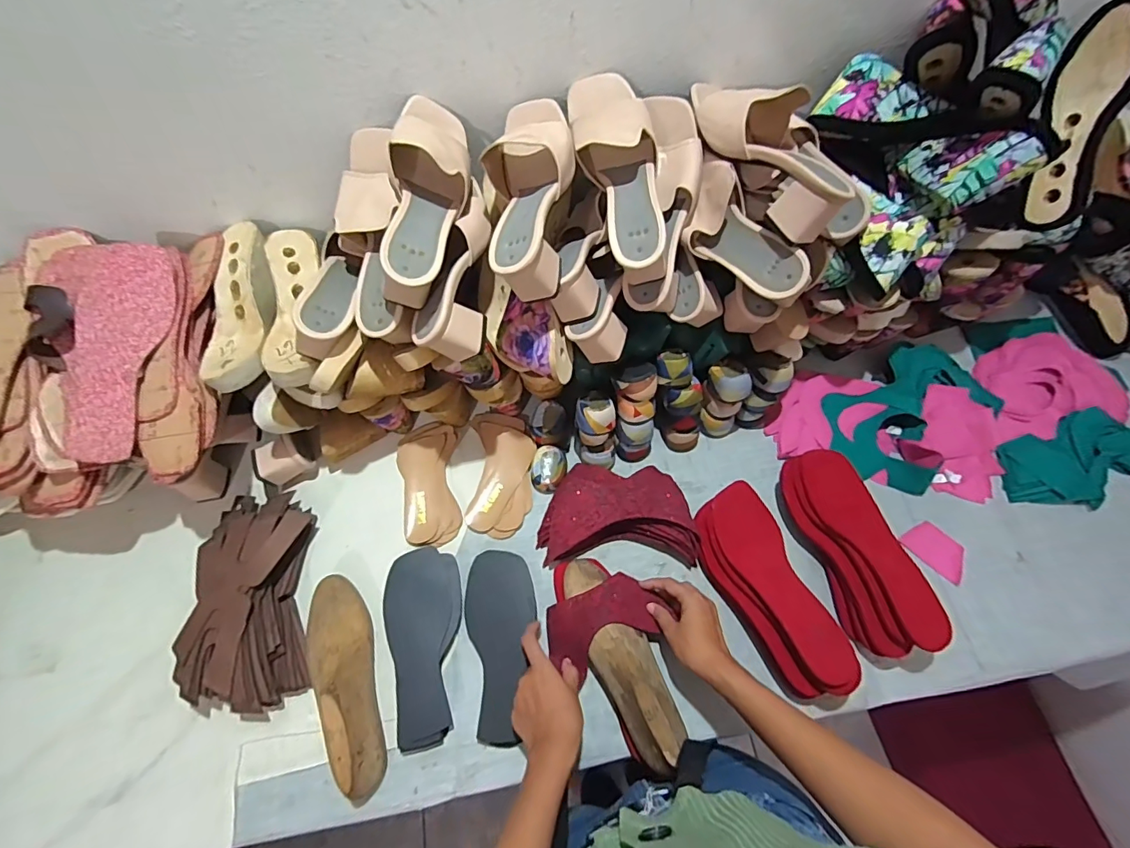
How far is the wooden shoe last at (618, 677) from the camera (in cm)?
54.8
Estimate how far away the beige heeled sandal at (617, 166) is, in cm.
53.5
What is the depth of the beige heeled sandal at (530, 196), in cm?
52.3
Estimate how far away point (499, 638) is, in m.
0.597
